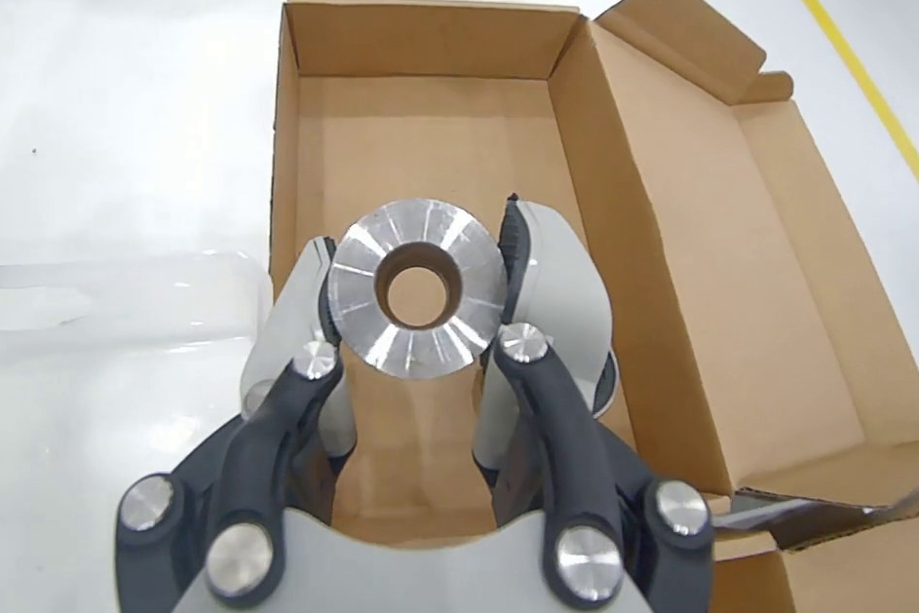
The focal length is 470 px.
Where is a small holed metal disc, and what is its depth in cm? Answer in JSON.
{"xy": [432, 236], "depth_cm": 11.1}
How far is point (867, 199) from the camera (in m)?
1.24
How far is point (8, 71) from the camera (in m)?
0.34
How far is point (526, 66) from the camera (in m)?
0.37
